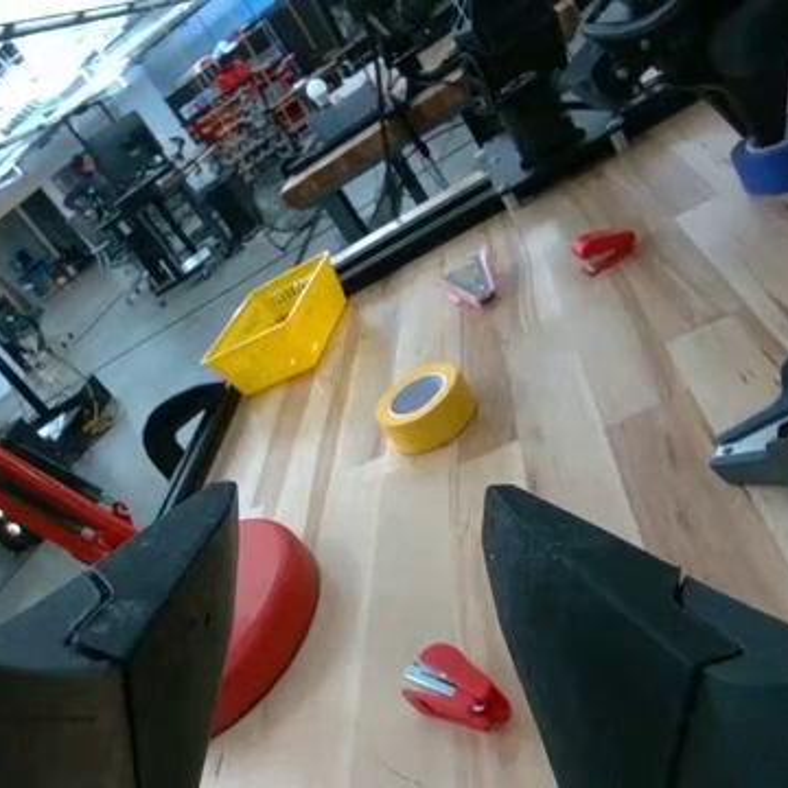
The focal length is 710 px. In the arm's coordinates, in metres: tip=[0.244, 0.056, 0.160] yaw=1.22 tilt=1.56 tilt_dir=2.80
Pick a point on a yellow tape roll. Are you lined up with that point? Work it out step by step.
Yellow tape roll: pixel (427, 406)
Where the gripper would land, going straight down: below the picture
Error right in the picture ≈ -0.009 m
Error up in the picture ≈ 0.311 m
Picture right, in the arm's axes = (cos(yaw), sin(yaw)) = (cos(1.22), sin(1.22)) = (0.344, 0.939)
Picture up, in the arm's axes = (-sin(yaw), cos(yaw)) = (-0.939, 0.344)
Move = error right · picture right + error up · picture up = -0.009 · (0.344, 0.939) + 0.311 · (-0.939, 0.344) = (-0.295, 0.099) m
Goal = tip + move = (0.244, 0.056) + (-0.295, 0.099) = (-0.051, 0.155) m
Length of the move = √((-0.295)² + 0.099²) = 0.311 m
Lined up (within 0.02 m)? 0.311 ≥ 0.02, so no
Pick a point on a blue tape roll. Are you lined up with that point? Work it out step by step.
Blue tape roll: pixel (782, 167)
Where the gripper would land, going straight down: below the picture
Error right in the picture ≈ 0.243 m
Error up in the picture ≈ 0.349 m
Picture right, in the arm's axes = (cos(yaw), sin(yaw)) = (cos(1.22), sin(1.22)) = (0.344, 0.939)
Picture up, in the arm's axes = (-sin(yaw), cos(yaw)) = (-0.939, 0.344)
Move = error right · picture right + error up · picture up = 0.243 · (0.344, 0.939) + 0.349 · (-0.939, 0.344) = (-0.244, 0.348) m
Goal = tip + move = (0.244, 0.056) + (-0.244, 0.348) = (0.000, 0.404) m
Length of the move = √((-0.244)² + 0.348²) = 0.425 m
Lined up (within 0.02 m)? 0.425 ≥ 0.02, so no
